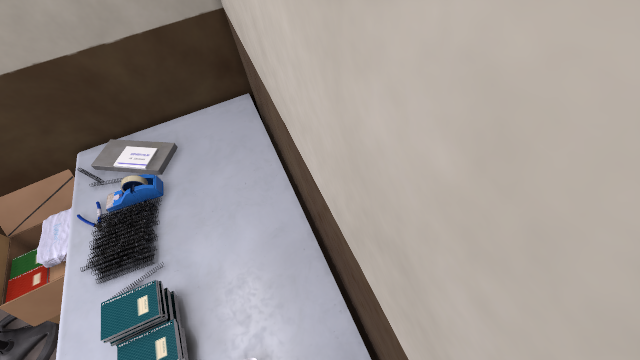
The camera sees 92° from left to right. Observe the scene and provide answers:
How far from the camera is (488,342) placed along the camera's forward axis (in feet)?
0.640

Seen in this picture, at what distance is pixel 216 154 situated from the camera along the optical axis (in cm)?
128.8

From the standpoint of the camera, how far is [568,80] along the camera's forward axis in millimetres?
88

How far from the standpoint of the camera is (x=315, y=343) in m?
0.827

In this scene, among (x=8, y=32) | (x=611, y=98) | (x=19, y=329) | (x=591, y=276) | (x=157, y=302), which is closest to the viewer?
(x=611, y=98)

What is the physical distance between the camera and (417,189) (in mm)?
207

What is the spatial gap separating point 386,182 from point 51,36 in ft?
4.479

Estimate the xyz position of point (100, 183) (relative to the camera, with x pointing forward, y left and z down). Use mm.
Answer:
(1245, 878, 14)

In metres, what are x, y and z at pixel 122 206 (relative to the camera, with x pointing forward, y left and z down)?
(1.161, 0.736, 0.099)

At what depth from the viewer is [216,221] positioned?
3.582ft

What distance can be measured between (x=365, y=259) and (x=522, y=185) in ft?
1.207

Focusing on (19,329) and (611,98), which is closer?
(611,98)

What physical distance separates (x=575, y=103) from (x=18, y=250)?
1.877m

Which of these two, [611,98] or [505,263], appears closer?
[611,98]

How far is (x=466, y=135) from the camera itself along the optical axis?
13.9 cm

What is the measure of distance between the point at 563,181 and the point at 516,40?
48 mm

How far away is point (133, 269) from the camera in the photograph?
1017mm

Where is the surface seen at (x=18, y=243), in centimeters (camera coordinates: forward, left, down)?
(135.3, 130.9, 27.6)

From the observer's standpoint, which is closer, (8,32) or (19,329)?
(8,32)

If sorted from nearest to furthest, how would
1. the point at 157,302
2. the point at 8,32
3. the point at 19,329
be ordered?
1. the point at 157,302
2. the point at 8,32
3. the point at 19,329

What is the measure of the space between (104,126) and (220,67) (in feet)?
1.872

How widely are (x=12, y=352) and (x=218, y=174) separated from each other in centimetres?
153.6

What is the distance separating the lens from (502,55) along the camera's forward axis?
0.105 m
